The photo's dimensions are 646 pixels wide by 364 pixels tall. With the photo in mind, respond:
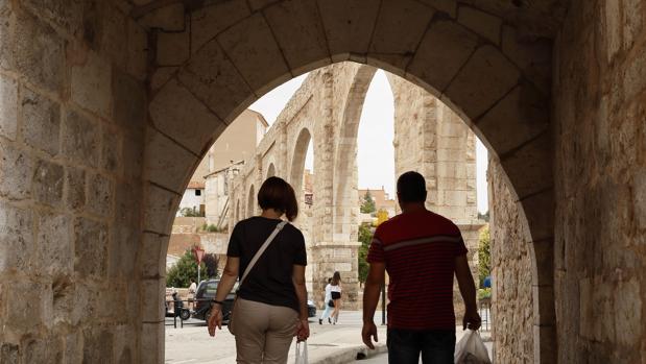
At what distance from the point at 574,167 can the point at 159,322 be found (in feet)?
8.37

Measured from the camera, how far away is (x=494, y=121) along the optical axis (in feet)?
17.1

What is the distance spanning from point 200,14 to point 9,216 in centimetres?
230

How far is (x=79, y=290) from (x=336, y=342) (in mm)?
6898

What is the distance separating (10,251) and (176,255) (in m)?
54.2

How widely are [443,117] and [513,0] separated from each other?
1060 centimetres

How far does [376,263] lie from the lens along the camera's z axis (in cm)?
394

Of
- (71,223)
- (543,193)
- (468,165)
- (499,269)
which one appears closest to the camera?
(71,223)

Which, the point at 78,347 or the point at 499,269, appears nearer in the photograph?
the point at 78,347

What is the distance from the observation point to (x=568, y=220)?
14.6ft

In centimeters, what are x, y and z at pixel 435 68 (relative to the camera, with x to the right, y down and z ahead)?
(69, -70, 531)

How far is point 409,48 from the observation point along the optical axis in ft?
17.5

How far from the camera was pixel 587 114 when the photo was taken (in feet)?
12.8

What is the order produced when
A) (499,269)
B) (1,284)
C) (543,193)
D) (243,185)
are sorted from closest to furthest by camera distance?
1. (1,284)
2. (543,193)
3. (499,269)
4. (243,185)

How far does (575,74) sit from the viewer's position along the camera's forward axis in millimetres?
4258

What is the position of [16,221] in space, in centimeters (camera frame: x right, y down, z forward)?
(-124, 16, 349)

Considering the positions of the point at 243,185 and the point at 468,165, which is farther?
the point at 243,185

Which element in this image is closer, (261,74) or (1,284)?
(1,284)

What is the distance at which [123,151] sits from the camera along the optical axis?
16.0 feet

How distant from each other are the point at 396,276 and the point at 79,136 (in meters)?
1.68

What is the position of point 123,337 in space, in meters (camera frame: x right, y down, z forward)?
(-1.12, 0.87, 4.85)

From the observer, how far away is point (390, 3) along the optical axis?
534 centimetres

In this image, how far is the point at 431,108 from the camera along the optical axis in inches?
614
